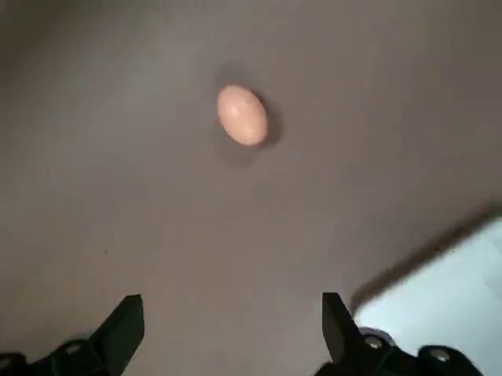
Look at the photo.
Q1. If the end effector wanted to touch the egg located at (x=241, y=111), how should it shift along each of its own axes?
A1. 0.1 in to the left, 4.3 in up, 5.0 in forward.

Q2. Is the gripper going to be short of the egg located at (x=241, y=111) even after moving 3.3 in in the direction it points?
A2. Yes.

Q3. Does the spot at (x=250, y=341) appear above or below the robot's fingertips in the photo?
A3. Below.

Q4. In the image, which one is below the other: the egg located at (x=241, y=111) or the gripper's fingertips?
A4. The gripper's fingertips.

